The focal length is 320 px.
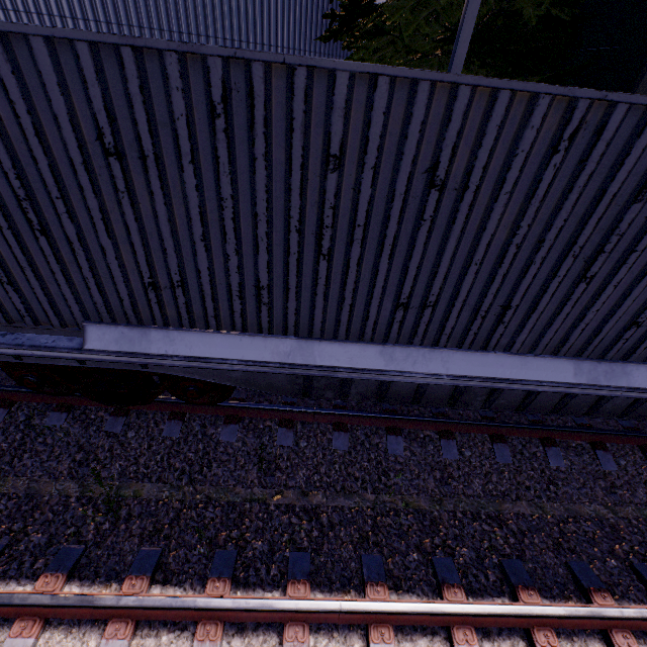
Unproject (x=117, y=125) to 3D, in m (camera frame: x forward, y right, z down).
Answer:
(2.37, -1.51, -1.45)

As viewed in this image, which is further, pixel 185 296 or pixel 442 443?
pixel 442 443

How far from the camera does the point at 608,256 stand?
9.70 ft

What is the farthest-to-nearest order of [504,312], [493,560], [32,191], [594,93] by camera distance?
[493,560] → [504,312] → [32,191] → [594,93]

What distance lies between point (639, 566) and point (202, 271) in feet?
18.6

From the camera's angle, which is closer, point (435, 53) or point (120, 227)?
point (120, 227)

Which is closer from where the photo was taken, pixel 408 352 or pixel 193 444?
pixel 408 352

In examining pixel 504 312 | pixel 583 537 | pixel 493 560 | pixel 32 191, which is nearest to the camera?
pixel 32 191

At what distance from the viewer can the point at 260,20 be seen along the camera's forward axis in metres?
7.30

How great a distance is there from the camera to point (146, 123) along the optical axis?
234 cm

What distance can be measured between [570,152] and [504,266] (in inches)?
38.1

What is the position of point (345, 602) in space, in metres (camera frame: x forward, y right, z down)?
(2.94, 0.20, 2.53)

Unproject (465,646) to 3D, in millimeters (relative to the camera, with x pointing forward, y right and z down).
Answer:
(2908, 1277, 2904)

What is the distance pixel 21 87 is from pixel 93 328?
2098 mm

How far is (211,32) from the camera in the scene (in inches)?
273

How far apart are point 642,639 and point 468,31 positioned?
769cm

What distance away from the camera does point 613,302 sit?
3.29m

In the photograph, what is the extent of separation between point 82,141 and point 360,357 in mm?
3048

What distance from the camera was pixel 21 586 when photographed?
9.90ft

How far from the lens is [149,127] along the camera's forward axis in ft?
7.73

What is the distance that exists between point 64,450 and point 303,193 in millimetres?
4403

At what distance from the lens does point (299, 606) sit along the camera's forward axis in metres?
2.89

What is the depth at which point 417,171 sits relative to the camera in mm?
2549
